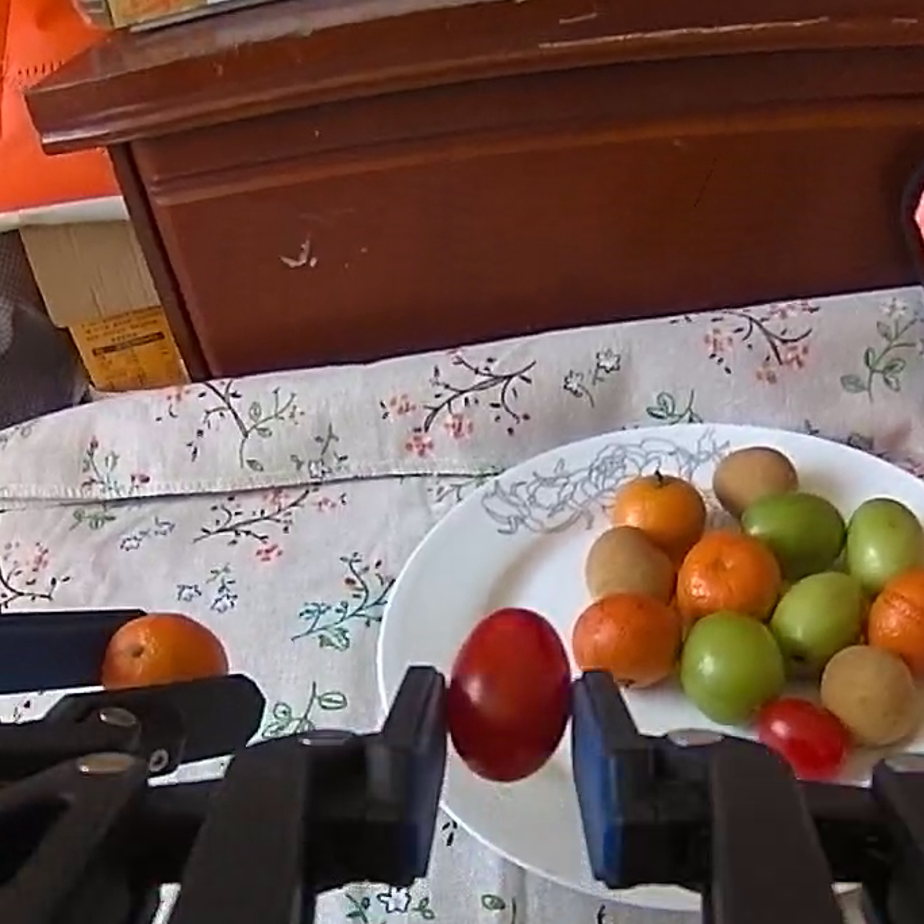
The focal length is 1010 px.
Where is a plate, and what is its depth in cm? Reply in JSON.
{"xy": [519, 538], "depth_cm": 35.0}
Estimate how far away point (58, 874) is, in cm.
6.7
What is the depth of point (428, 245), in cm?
39.6
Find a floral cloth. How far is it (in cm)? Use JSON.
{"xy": [272, 507], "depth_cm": 40.5}
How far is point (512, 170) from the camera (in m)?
0.373
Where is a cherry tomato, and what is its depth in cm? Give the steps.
Position in the image: (512, 666)
Edge pixels: (500, 780), (518, 609)
Size in pixels = √((518 − 500)² + (780 − 609)²) = 172 px
Physical size ≈ 2.4 cm
Depth = focal length × physical size ÷ size in pixels = 1010 × 2.4 ÷ 172 = 14.1 cm
